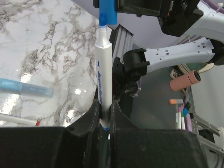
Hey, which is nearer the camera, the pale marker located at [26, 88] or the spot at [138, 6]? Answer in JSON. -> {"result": "spot at [138, 6]"}
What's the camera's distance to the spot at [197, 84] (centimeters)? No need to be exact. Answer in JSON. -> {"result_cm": 246}
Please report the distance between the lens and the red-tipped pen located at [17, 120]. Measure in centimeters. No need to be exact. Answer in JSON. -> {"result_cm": 30}
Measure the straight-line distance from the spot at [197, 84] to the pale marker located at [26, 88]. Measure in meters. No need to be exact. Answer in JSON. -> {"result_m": 2.75}
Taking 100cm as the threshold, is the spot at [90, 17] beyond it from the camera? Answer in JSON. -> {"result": false}
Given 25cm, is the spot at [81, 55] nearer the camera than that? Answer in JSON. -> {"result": false}
